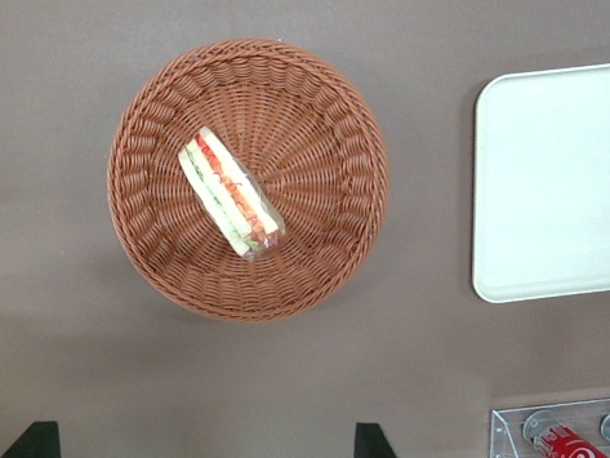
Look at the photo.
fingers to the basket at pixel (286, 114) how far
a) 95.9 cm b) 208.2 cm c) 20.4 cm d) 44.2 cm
d)
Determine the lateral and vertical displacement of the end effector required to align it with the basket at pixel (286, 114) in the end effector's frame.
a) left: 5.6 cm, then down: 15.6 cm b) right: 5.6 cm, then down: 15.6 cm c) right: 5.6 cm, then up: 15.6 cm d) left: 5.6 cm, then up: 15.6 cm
c)
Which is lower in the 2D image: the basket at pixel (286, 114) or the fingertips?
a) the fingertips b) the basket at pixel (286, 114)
a)
